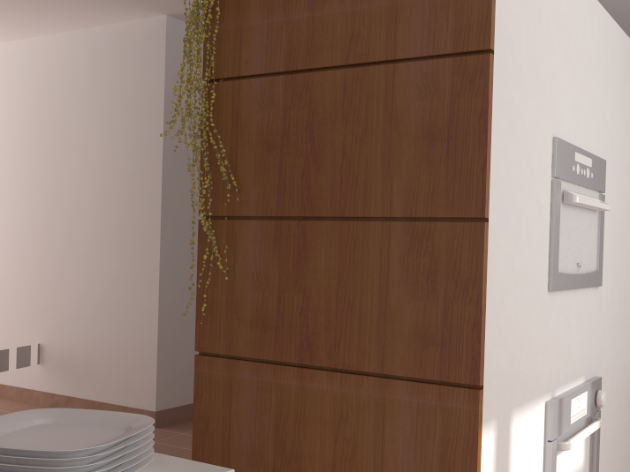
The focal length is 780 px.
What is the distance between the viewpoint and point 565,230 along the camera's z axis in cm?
236

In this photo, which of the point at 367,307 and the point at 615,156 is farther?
the point at 615,156

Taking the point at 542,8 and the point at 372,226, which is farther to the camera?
the point at 542,8

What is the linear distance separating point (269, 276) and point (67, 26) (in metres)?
3.65

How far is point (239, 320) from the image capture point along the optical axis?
224 centimetres

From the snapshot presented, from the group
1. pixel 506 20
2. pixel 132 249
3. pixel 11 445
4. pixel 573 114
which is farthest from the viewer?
pixel 132 249

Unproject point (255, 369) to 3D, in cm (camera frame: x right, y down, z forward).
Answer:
(-17, 37, 220)

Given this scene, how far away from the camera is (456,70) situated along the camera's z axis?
1891mm

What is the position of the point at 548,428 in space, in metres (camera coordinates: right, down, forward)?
(0.69, 0.57, 2.26)

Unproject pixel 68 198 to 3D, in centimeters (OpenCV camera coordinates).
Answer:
(-161, -24, 526)

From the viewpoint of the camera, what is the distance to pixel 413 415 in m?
1.93

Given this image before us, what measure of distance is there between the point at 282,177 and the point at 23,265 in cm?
386

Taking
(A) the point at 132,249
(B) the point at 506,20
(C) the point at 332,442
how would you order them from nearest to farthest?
(B) the point at 506,20 < (C) the point at 332,442 < (A) the point at 132,249

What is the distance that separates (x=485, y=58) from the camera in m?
1.85

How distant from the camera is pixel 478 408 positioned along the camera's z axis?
6.01ft

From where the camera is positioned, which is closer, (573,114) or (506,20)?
(506,20)

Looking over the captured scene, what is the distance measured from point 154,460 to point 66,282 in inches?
170

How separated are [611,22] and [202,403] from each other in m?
1.98

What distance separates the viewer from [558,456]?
2357mm

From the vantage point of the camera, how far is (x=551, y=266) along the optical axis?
2.26 meters

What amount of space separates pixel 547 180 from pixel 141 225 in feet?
10.4

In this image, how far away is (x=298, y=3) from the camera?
2.16 meters

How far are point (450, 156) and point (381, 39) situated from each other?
367 millimetres
